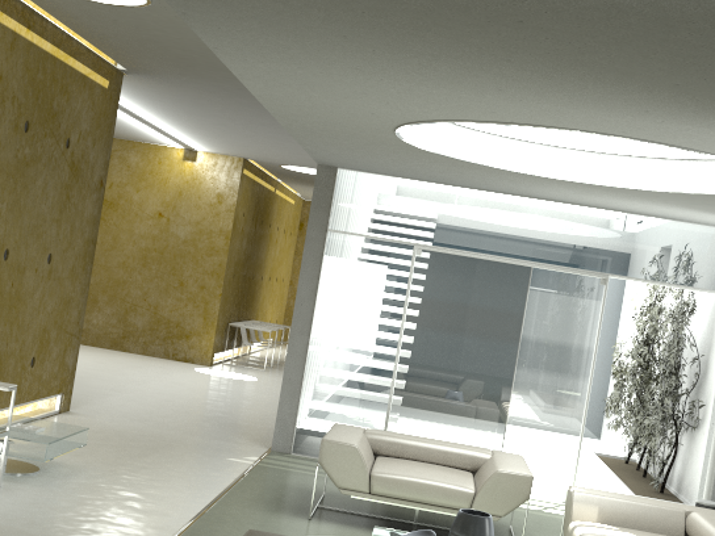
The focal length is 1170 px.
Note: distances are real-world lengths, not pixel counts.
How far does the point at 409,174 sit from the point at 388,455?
280 cm

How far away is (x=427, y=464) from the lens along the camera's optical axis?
8.63 meters

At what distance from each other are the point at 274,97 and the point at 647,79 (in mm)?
2815

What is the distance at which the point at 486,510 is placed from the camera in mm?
7929

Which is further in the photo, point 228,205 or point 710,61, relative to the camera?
point 228,205

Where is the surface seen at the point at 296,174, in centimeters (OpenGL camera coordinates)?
(-103, 158, -1963)

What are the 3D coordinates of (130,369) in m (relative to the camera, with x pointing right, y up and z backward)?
(-3.08, -1.39, -15.78)

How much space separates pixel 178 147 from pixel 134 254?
180 cm

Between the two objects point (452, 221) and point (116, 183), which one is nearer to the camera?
point (452, 221)

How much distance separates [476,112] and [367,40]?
1.57 m

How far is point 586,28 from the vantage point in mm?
4157

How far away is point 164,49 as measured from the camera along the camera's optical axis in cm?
952

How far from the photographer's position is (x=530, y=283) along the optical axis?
34.9ft

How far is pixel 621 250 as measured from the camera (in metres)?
10.6

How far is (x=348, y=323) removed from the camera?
425 inches

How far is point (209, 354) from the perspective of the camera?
1809cm

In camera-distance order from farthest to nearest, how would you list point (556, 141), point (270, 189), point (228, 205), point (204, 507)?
point (270, 189), point (228, 205), point (556, 141), point (204, 507)

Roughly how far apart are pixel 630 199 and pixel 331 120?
120 inches

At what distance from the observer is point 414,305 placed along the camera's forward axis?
10.7m

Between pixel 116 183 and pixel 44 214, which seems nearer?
pixel 44 214

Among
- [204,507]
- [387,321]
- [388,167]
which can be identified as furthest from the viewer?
[387,321]

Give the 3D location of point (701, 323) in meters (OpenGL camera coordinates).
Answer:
(3.39, -0.55, -11.55)

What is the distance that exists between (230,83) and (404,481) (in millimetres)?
4491
